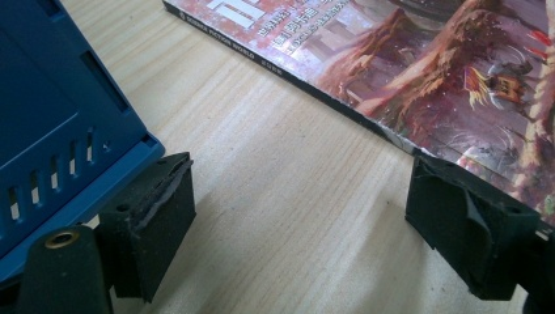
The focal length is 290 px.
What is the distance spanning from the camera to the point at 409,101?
12.0cm

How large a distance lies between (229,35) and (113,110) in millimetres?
70

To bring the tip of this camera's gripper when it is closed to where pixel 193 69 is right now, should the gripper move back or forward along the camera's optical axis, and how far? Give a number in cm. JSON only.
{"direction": "forward", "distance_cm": 2.3}

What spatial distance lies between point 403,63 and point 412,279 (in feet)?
0.302

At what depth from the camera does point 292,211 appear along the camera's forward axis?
10.3 cm

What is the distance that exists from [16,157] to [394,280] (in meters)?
0.118

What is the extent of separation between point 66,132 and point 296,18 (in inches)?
4.45

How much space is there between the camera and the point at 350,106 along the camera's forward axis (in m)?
0.119

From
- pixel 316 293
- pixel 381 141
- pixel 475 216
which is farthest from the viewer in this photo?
pixel 381 141

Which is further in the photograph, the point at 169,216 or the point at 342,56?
the point at 342,56

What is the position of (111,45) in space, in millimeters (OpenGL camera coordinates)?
(-85, 58, -146)

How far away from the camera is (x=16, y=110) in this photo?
0.072 m

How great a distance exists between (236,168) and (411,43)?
0.337 ft

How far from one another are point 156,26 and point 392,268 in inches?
6.28

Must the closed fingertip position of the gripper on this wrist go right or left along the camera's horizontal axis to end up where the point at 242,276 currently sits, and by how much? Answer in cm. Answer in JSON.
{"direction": "left", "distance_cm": 2.1}

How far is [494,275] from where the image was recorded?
2.45 inches

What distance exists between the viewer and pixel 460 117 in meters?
0.116

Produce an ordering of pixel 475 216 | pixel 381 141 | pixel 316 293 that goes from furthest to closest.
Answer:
pixel 381 141, pixel 316 293, pixel 475 216

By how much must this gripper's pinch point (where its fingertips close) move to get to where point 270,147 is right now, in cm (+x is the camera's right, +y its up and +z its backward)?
(-1.2, 1.2, -0.3)

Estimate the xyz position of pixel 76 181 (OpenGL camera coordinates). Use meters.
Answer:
(-0.069, -0.008, -0.097)

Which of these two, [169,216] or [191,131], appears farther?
[191,131]

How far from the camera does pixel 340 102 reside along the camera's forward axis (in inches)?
4.74

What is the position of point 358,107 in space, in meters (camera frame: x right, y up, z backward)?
(0.034, 0.021, -0.119)

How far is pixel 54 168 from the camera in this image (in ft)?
0.304

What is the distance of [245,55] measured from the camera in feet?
0.459

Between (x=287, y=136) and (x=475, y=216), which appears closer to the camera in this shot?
(x=475, y=216)

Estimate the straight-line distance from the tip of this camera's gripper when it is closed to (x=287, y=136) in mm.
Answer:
18
